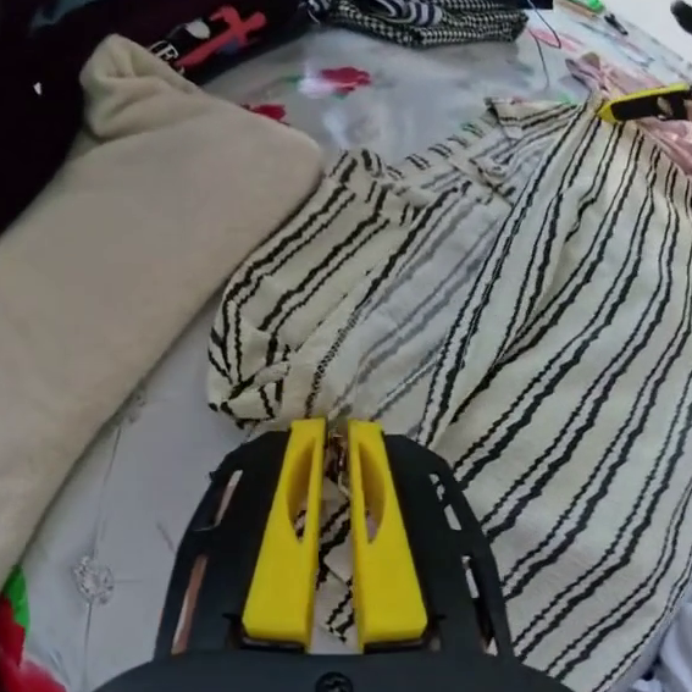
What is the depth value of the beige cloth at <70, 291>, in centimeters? Around 20.7cm.
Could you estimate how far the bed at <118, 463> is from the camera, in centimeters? Its depth is about 20.4cm.
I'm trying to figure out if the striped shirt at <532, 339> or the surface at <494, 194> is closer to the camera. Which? The striped shirt at <532, 339> sits closer.
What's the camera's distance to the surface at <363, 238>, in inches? Its depth is about 9.9in.
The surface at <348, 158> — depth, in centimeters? It's about 25.9cm away.
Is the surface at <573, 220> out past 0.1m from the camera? yes
